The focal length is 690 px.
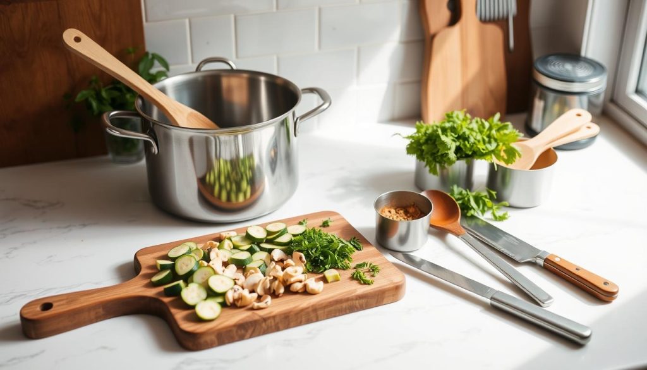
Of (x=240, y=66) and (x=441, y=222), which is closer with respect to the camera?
(x=441, y=222)

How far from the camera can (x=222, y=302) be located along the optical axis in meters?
1.03

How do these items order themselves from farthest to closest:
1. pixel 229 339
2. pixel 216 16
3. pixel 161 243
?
pixel 216 16, pixel 161 243, pixel 229 339

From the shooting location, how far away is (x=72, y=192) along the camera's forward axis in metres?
1.38

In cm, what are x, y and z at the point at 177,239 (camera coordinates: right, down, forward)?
(-26, 10, 123)

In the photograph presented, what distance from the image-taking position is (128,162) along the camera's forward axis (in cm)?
148

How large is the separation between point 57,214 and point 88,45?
1.10 feet

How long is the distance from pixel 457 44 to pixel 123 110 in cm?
74

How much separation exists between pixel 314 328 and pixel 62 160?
77 cm

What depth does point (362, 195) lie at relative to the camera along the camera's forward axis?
54.7 inches

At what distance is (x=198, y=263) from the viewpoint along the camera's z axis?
1.10 metres

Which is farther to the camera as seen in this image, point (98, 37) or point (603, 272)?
point (98, 37)

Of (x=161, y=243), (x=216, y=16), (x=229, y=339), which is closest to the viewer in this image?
(x=229, y=339)

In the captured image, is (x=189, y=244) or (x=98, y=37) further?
(x=98, y=37)

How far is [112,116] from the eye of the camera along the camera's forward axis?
123cm

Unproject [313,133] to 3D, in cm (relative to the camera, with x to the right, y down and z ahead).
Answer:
(-2, -12, 164)

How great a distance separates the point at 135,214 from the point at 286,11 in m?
0.53

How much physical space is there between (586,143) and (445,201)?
459 mm

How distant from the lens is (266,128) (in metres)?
1.18

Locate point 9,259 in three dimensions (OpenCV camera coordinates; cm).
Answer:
(-54, 13, 118)

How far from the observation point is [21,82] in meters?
1.38

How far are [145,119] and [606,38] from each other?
107 cm

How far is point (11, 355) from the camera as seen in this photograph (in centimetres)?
97
